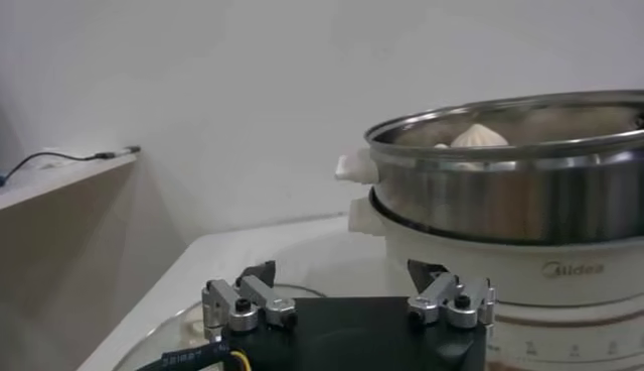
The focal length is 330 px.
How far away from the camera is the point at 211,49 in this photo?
66.2 cm

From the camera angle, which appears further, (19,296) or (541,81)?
(19,296)

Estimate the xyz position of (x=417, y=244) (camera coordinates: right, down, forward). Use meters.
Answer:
(0.087, 0.049, 0.305)

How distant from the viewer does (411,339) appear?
14.9 cm

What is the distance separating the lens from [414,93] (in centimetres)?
66.3

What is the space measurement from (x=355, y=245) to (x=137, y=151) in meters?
0.523

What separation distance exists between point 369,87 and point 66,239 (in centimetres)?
81.9

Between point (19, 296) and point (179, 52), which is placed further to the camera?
point (19, 296)

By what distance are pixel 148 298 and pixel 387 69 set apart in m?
0.601

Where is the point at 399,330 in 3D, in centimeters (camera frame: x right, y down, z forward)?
(3.7, 6.5, 15.6)

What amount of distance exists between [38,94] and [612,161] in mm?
968

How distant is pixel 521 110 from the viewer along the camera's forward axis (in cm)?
45.0

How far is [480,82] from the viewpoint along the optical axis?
649 millimetres

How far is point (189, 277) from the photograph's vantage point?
0.595m

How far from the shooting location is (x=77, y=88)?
0.706 meters

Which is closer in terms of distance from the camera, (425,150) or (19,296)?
(425,150)

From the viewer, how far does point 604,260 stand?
0.236 meters
